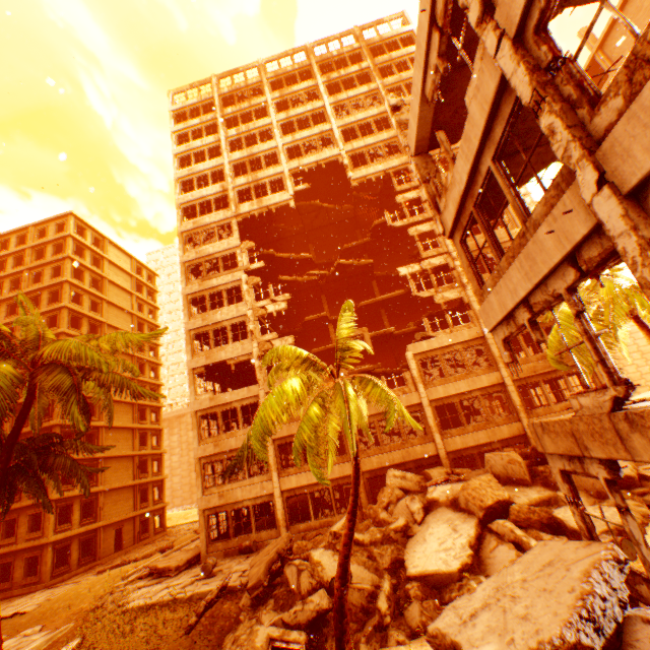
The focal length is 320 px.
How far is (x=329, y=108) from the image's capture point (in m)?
29.1

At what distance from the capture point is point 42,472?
1285 centimetres

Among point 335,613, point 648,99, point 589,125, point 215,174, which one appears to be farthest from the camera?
point 215,174

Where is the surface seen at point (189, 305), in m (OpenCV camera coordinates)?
(-10.45, -1.53, 25.05)

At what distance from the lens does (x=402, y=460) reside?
19000 mm

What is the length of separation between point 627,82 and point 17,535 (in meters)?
41.9

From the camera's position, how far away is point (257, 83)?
105 feet

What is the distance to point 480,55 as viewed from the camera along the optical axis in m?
5.80

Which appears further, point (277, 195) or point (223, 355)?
point (277, 195)

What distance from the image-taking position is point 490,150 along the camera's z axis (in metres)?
6.38

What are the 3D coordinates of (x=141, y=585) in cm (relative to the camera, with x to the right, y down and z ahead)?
(-994, 1413, 1762)

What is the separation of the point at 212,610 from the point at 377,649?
22.9 ft

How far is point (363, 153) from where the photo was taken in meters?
28.2

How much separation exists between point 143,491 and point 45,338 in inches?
1496

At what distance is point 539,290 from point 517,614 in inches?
205

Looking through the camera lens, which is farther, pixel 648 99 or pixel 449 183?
pixel 449 183

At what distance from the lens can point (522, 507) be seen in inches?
457

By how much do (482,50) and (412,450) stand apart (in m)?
18.3

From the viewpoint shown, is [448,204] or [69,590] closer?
[448,204]

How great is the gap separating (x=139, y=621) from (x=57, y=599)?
41.9 ft

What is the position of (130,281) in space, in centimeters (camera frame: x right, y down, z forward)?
(-2708, -601, 4525)

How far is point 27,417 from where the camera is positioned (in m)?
11.1

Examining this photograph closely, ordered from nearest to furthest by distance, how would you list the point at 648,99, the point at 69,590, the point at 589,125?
the point at 648,99
the point at 589,125
the point at 69,590
